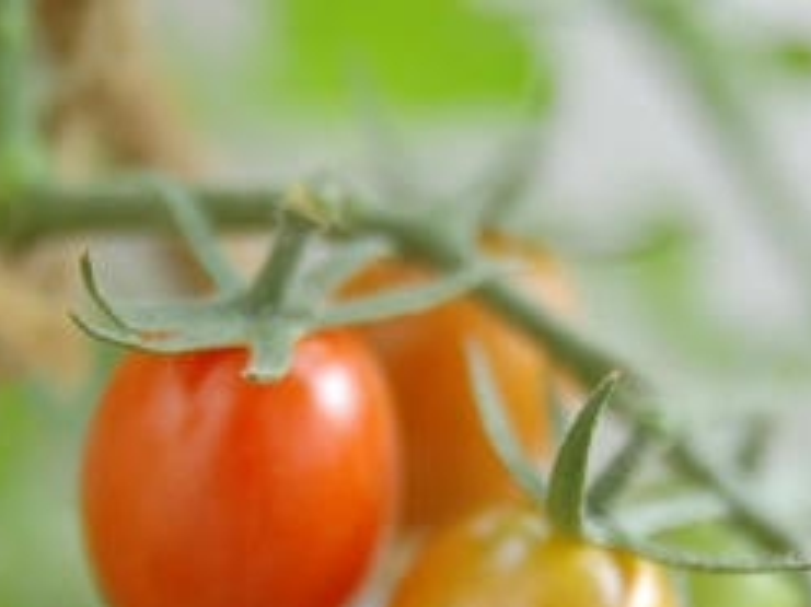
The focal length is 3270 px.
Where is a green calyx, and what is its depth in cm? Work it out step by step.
Location: (270, 290)
Opposite edges: (77, 316), (490, 264)
Size in the image = sqrt((490 - 77)**2 + (316 - 264)**2) = 416 px
True size ~ 3.5 cm
Distance from the camera = focal length * true size / size in the image = 3270 * 3.5 / 416 = 27.5 cm
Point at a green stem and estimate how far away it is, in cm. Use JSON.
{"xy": [579, 362], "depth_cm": 29.3}
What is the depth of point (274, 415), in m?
0.277
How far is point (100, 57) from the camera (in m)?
0.341
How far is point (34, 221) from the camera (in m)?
0.312
